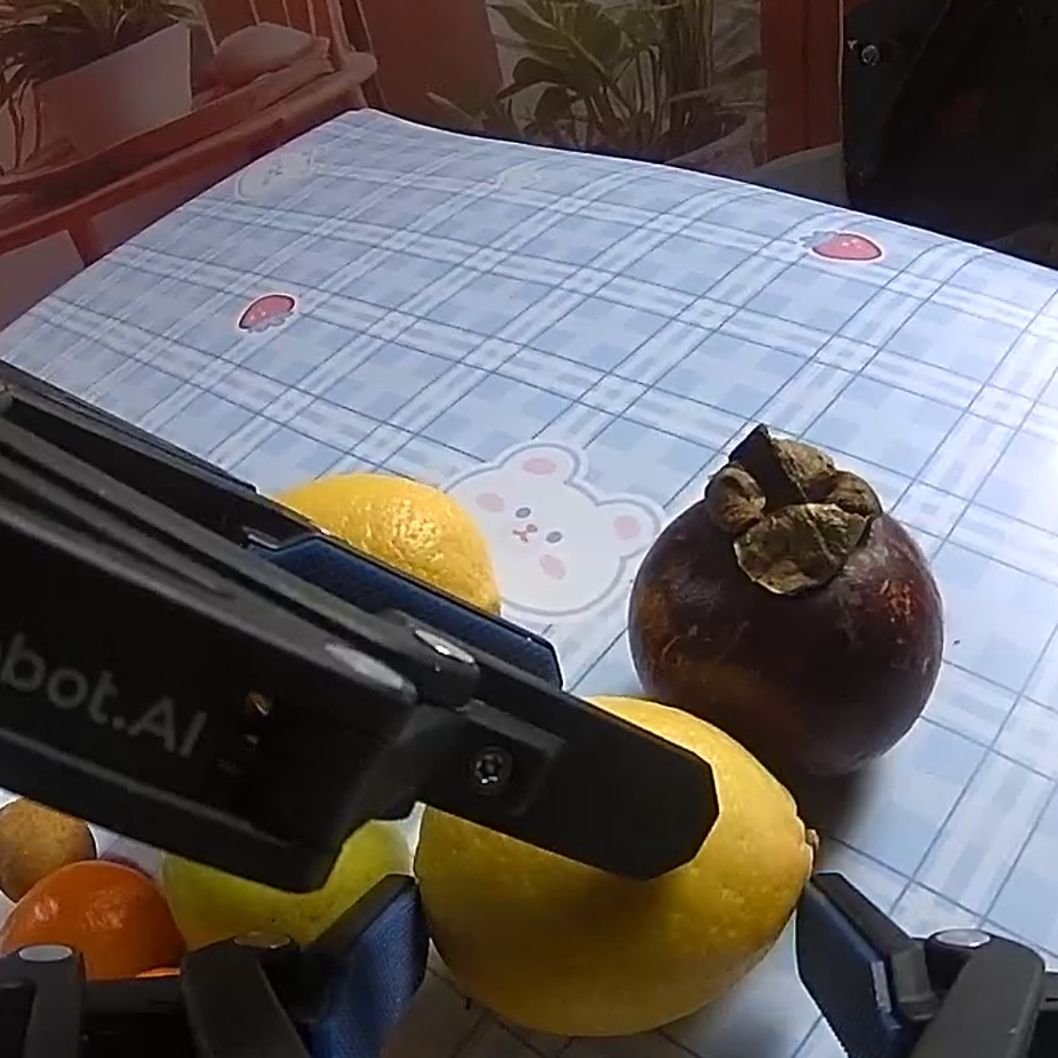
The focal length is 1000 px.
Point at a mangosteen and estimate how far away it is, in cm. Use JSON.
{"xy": [789, 649], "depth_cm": 16.5}
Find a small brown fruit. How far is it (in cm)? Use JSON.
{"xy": [35, 845], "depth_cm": 19.2}
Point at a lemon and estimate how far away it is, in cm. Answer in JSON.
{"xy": [615, 929], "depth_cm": 12.4}
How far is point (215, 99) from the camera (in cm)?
73.8
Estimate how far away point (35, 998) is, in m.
0.07
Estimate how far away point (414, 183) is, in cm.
43.3
